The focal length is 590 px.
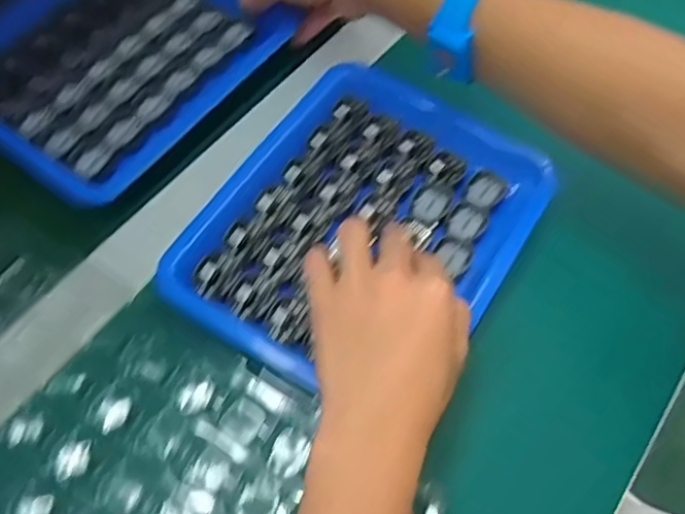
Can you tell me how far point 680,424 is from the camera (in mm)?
1031

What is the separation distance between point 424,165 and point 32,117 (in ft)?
0.90

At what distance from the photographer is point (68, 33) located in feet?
1.52

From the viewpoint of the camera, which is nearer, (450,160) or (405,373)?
(405,373)

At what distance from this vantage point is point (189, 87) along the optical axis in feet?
1.47

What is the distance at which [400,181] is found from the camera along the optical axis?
401 mm

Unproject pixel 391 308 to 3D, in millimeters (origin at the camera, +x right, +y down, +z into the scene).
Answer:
(24, 26, 289)

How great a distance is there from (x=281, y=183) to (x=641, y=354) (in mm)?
286

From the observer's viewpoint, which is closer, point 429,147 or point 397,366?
point 397,366

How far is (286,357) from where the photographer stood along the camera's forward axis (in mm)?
329

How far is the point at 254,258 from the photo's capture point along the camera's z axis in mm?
366

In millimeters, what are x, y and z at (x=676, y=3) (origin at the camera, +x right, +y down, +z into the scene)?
(358, -268, 657)

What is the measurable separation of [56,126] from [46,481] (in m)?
0.24

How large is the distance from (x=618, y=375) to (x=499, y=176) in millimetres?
174

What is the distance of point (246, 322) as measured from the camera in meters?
0.34

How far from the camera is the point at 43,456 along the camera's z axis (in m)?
0.31

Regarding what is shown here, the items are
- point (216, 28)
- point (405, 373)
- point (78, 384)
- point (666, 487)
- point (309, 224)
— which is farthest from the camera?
point (666, 487)

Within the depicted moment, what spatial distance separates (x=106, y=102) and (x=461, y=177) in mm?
254

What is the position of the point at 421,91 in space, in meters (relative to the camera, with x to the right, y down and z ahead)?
(0.055, -0.112, 0.418)

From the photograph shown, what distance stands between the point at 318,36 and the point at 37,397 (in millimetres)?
302

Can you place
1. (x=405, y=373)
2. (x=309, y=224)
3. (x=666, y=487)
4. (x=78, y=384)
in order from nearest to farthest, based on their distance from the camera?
(x=405, y=373) → (x=78, y=384) → (x=309, y=224) → (x=666, y=487)

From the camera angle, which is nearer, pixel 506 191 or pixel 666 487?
pixel 506 191

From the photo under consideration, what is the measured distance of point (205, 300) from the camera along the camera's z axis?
344mm
